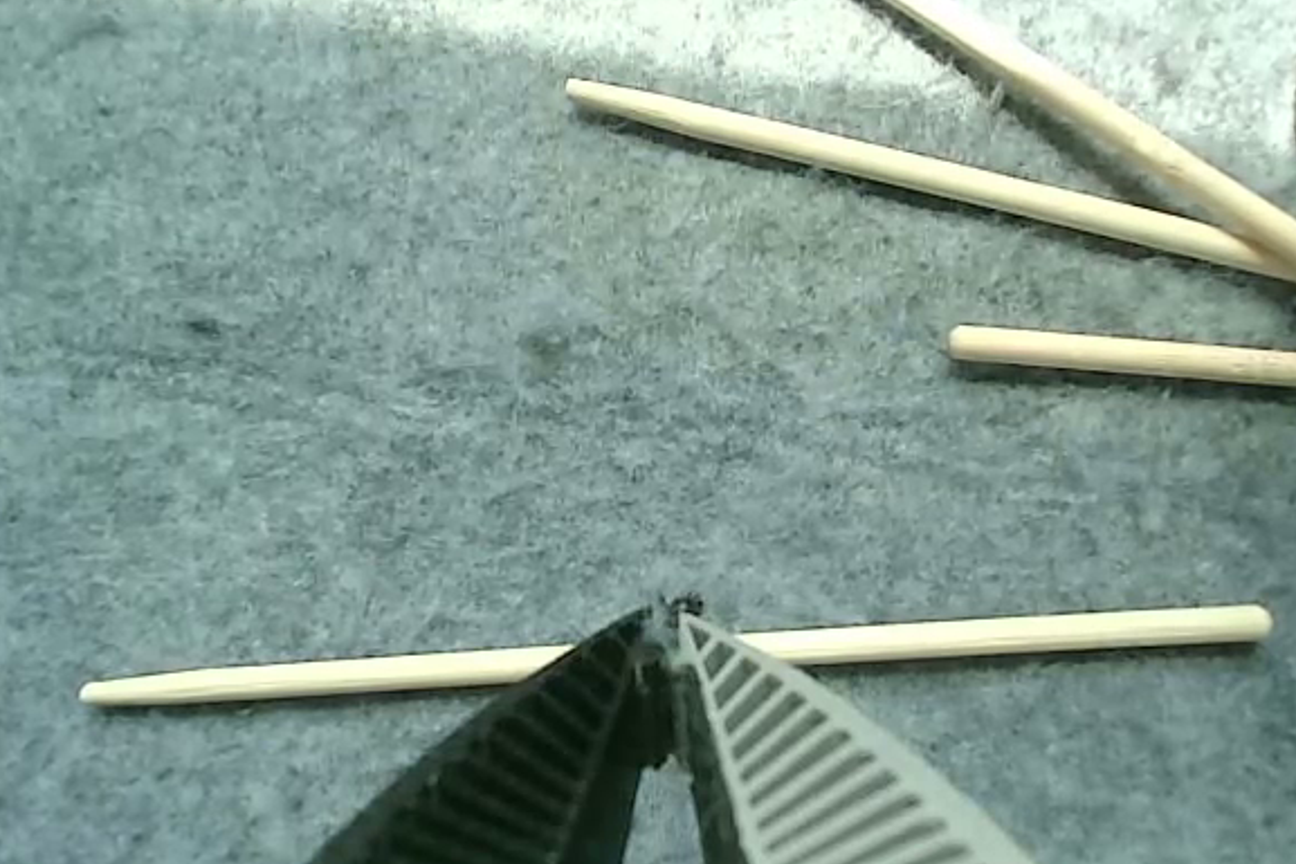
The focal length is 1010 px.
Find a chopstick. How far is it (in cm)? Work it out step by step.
Position in the image: (740, 131)
Endpoints: (567, 89), (1281, 260)
Size in pixels = √((1281 − 567)² + (260 − 89)²) = 734 px
Actual size ≈ 12.5 cm
Depth = focal length × actual size ÷ size in pixels = 1010 × 12.5 ÷ 734 = 17.2 cm
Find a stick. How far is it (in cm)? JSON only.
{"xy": [1238, 620], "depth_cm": 15.9}
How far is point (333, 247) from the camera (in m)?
0.183
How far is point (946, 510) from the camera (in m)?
0.167
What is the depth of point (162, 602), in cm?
17.5
